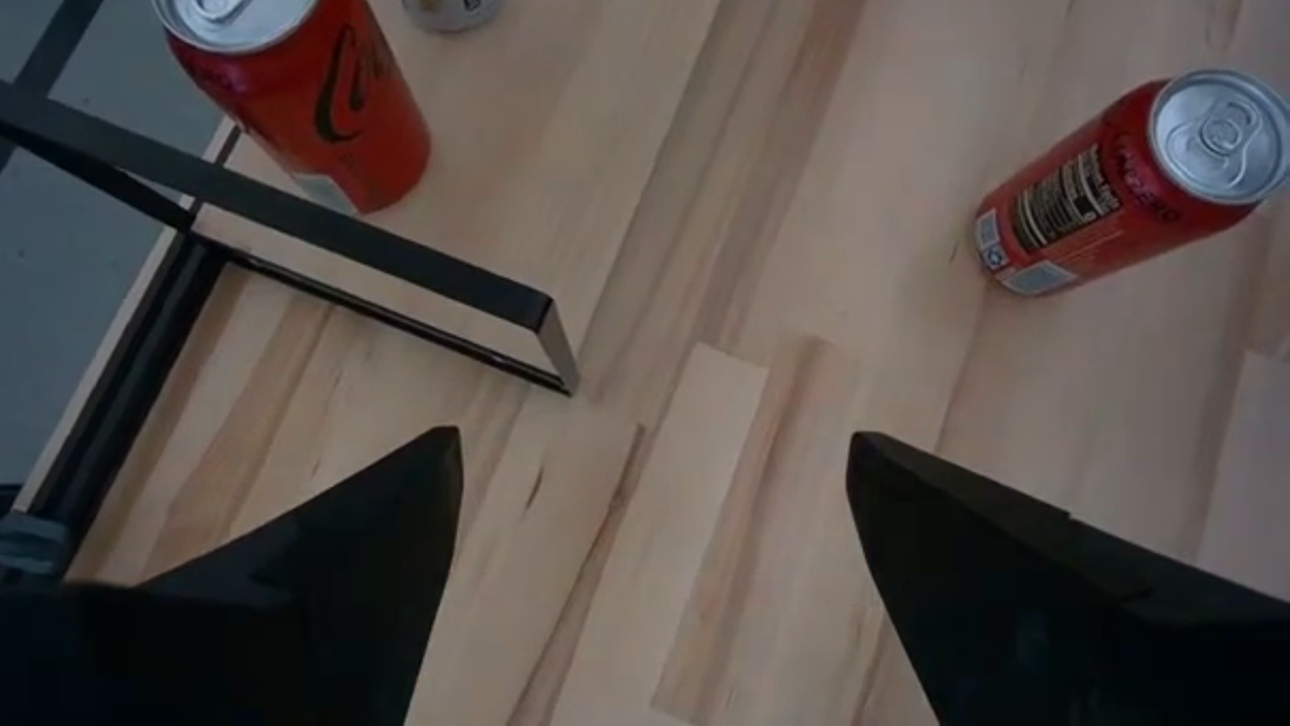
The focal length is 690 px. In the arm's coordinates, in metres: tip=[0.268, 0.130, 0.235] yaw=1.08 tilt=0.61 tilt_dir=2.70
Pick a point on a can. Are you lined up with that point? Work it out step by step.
Can: at (280, 50)
Where the gripper would land if lowered straight down: (649, 511)
Error right in the picture ≈ -0.116 m
Error up in the picture ≈ 0.136 m
Picture right, in the arm's axes = (cos(yaw), sin(yaw)) = (cos(1.08), sin(1.08)) = (0.471, 0.882)
Picture up, in the arm's axes = (-sin(yaw), cos(yaw)) = (-0.882, 0.471)
Move = error right × picture right + error up × picture up = -0.116 × (0.471, 0.882) + 0.136 × (-0.882, 0.471) = (-0.175, -0.038) m
Target = tip + move = (0.268, 0.130) + (-0.175, -0.038) = (0.093, 0.092) m
Length of the move = √((-0.175)² + (-0.038)²) = 0.179 m
Lined up (within 0.02 m)? 0.179 ≥ 0.02, so no
